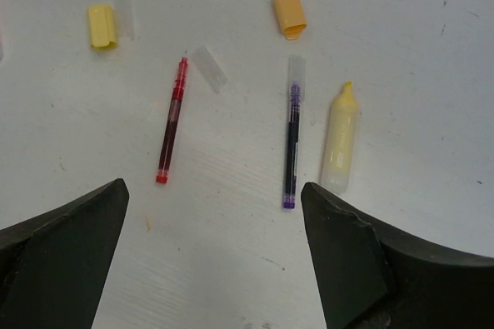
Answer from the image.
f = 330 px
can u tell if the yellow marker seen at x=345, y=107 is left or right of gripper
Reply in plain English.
Right!
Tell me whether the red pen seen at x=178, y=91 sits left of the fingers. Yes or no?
Yes.
